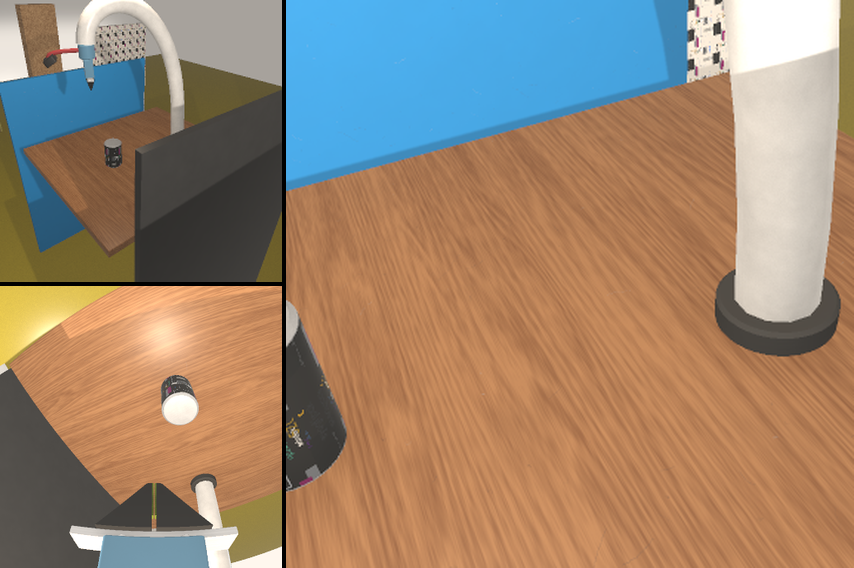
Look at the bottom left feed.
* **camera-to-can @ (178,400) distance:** 383 mm
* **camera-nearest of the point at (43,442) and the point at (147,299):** The point at (147,299)
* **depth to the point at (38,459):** 643 mm
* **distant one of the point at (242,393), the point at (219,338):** The point at (242,393)
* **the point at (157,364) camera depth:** 456 mm
